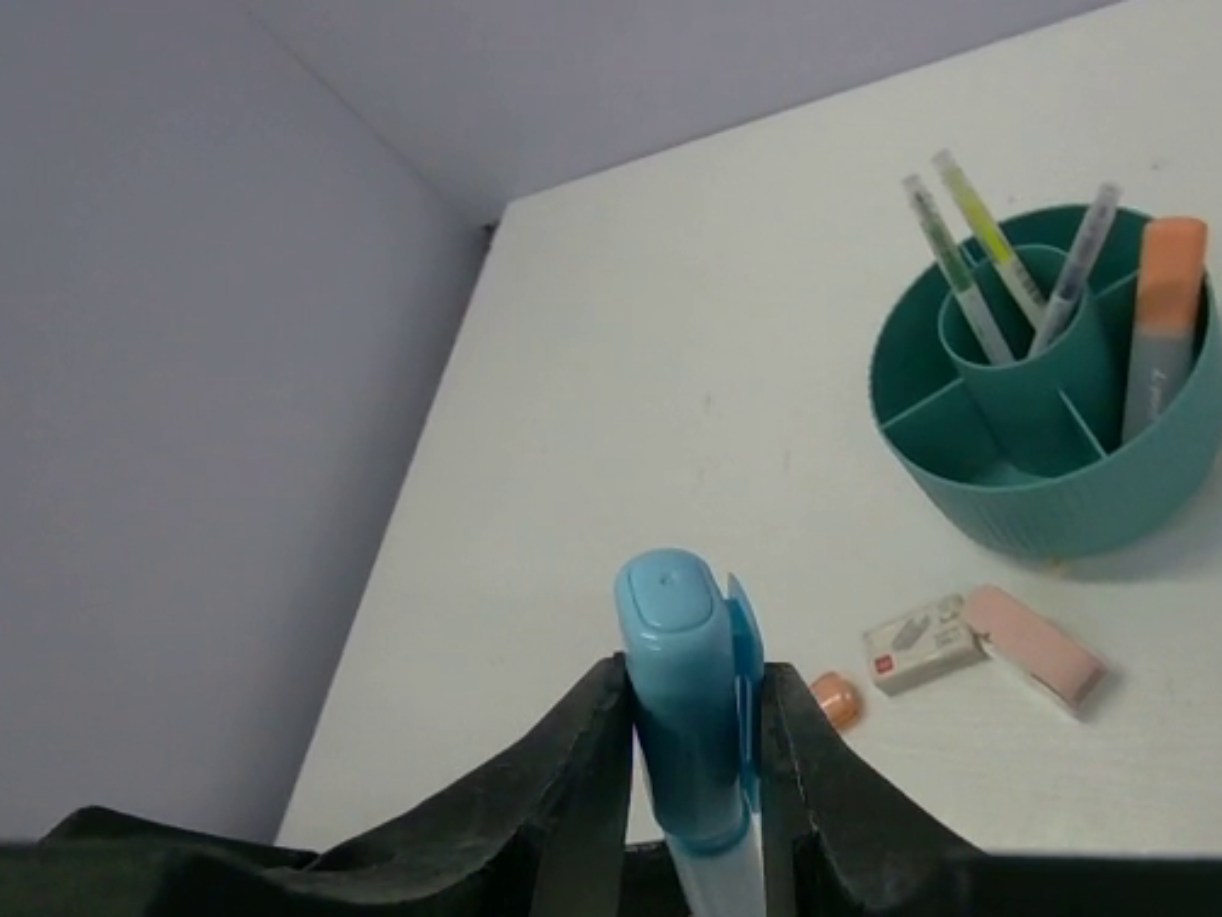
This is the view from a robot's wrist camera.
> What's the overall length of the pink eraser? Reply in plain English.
My estimate is 6.8 cm.
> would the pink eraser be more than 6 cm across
no
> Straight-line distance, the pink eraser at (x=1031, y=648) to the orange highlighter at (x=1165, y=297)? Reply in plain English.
It's about 15.5 cm.
